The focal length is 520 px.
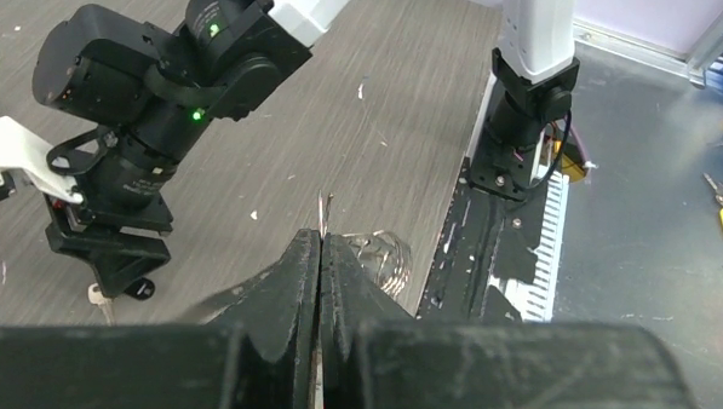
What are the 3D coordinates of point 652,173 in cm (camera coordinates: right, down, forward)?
(36.7, -4.0, 68.6)

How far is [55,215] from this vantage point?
0.35m

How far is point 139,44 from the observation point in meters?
0.32

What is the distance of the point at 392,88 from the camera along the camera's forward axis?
69.6 cm

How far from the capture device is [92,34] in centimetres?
29.0

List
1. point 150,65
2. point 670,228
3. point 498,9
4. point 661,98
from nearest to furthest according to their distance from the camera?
point 150,65 → point 670,228 → point 661,98 → point 498,9

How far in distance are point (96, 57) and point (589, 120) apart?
2.073 ft

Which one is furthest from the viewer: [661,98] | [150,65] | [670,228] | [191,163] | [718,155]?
[661,98]

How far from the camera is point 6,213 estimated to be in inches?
19.74

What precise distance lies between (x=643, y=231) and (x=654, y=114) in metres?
0.22

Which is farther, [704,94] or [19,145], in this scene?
[704,94]

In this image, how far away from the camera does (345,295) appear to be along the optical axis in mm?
93

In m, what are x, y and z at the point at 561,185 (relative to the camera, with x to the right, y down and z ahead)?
(0.240, -0.024, 0.649)

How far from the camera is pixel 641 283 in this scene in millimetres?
588

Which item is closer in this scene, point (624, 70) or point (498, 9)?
point (624, 70)

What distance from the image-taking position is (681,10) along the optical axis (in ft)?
2.58

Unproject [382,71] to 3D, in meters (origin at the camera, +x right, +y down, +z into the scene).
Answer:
(0.027, -0.182, 0.711)

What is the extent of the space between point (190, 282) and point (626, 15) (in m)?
0.75

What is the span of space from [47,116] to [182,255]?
246mm

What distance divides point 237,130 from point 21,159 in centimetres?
30.1

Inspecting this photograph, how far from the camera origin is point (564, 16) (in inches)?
18.92

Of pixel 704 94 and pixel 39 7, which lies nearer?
pixel 39 7

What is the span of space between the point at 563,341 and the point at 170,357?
2.5cm
